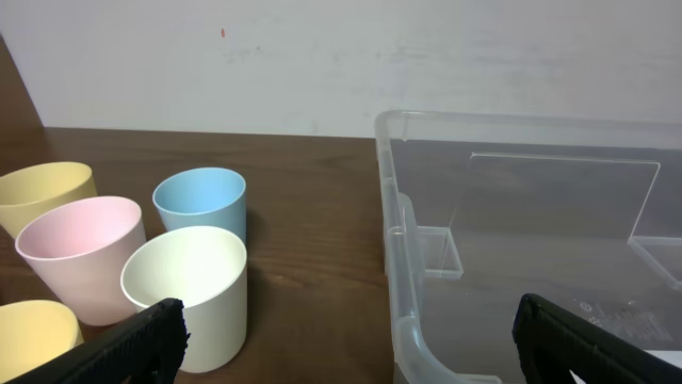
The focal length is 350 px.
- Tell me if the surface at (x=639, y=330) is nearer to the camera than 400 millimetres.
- yes
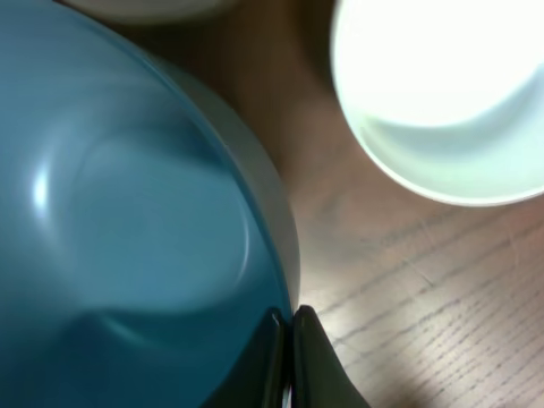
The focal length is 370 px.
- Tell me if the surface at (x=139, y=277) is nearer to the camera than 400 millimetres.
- yes
